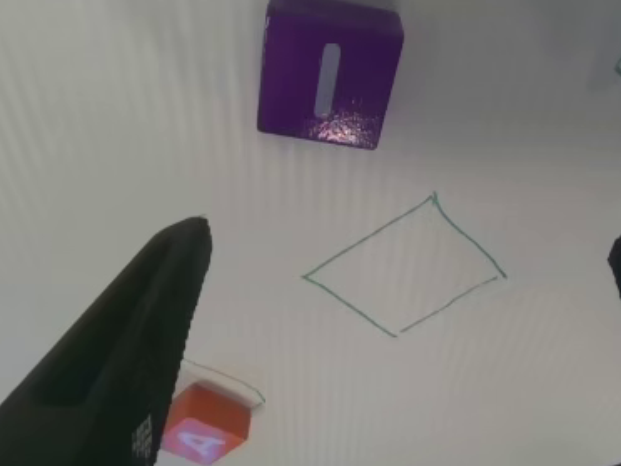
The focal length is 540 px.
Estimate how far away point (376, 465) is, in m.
0.271
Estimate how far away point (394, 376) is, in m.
0.222
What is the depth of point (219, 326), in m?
0.200
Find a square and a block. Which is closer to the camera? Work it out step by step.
Square: pixel (414, 266), depth: about 18.2 cm
Block: pixel (333, 39), depth: about 11.6 cm
Compare the depths: 11.6 < 18.2
Answer: block
